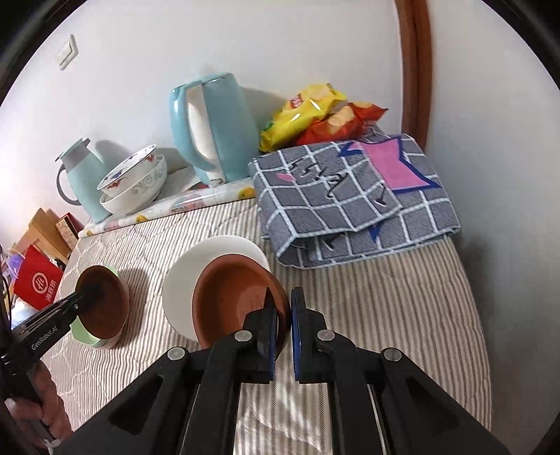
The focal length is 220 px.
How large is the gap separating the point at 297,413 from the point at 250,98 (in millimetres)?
535

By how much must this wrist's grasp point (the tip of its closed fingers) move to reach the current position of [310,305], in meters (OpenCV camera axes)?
(0.027, 0.037, 0.100)

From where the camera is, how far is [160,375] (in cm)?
5.1

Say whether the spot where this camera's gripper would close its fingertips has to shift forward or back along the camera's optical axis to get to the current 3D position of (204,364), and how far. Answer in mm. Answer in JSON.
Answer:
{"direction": "back", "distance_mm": 64}

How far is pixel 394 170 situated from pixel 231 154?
0.853 feet

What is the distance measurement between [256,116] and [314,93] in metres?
0.158

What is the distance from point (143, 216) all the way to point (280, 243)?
32.8cm

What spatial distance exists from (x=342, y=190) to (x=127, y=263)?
0.392 meters

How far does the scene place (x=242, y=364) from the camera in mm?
66

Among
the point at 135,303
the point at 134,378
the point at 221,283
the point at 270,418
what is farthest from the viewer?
the point at 135,303

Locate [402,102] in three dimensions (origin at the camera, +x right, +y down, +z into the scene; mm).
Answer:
(283, -326, 384)

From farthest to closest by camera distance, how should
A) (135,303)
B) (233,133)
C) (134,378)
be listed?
1. (233,133)
2. (135,303)
3. (134,378)

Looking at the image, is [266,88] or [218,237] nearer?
[218,237]

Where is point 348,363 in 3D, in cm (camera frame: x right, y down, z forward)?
(2.1, 4.1, 6.0)

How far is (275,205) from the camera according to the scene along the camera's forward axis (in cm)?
24.1

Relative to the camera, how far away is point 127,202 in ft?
1.164

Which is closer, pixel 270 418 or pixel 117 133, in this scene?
pixel 270 418

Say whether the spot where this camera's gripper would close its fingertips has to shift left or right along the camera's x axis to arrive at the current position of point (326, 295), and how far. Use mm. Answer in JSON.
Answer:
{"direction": "right", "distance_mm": 45}

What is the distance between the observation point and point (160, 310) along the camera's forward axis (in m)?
0.255

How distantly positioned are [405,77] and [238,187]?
44.3 cm

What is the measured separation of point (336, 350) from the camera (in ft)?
0.222

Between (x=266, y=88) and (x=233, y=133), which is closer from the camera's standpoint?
(x=233, y=133)

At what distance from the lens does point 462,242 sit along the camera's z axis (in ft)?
1.107

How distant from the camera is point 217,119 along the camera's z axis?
29.8cm

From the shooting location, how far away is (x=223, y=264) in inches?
4.75

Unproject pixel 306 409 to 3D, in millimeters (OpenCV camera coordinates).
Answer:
(21, 165, 160)

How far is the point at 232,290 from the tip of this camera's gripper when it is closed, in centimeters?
3.3
